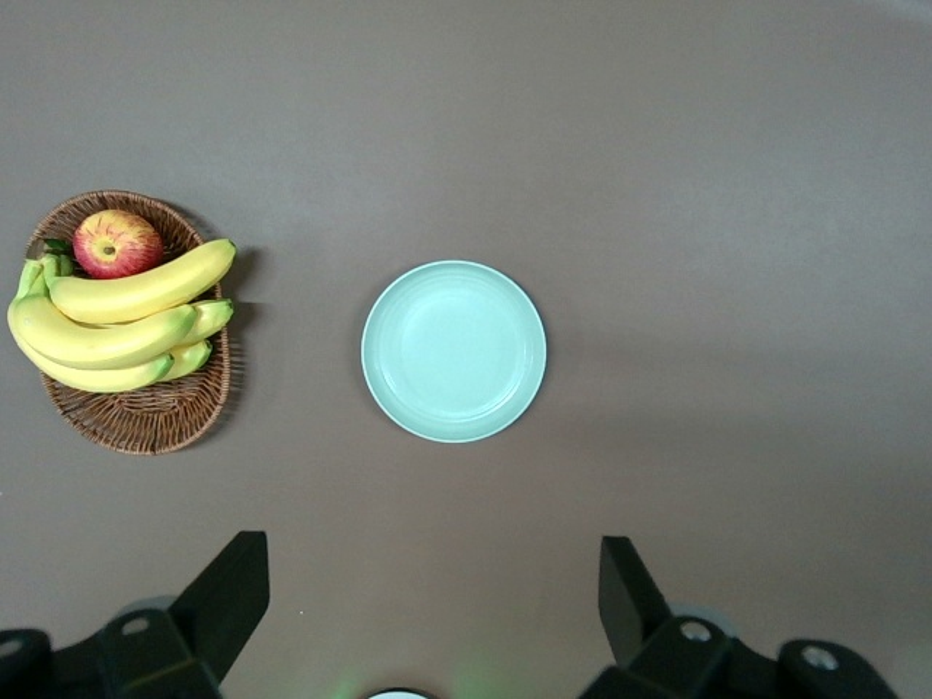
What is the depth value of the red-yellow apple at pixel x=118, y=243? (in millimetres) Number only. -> 537
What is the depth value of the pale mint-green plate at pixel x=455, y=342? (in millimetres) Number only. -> 627
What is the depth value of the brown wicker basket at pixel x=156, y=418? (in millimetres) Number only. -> 628
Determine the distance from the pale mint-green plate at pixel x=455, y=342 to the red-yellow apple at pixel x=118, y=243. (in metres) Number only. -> 0.346
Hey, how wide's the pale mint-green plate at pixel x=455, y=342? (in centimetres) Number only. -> 19.8
